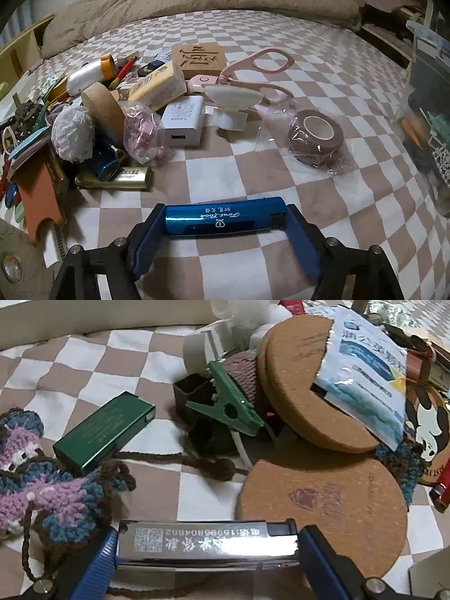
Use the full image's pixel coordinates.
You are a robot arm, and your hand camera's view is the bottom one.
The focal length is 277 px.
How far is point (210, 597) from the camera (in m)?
0.123
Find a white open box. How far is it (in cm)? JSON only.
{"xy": [101, 312], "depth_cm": 22.4}
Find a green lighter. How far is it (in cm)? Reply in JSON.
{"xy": [106, 431], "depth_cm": 15.9}
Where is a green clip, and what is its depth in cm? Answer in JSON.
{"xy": [232, 409], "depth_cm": 14.6}
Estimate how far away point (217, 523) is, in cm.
11.6
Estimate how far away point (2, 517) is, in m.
0.111
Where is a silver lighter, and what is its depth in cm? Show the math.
Location: (205, 538)
Edge pixels: (207, 521), (208, 570)
Size in pixels = √((208 - 207)² + (570 - 521)²) = 49 px
Physical size ≈ 2.1 cm
Distance = focal length × physical size / size in pixels = 277 × 2.1 / 49 = 11.9 cm
